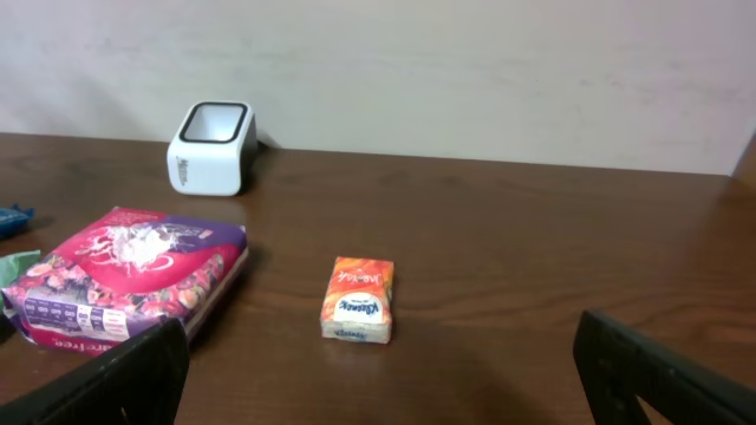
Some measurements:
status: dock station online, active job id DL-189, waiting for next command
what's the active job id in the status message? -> the active job id is DL-189.
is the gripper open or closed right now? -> the gripper is open.
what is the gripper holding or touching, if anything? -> it isn't holding or touching anything.
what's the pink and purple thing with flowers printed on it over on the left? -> a packaged product in a floral wrapper
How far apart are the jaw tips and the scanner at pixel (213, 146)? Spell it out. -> forty-two centimetres
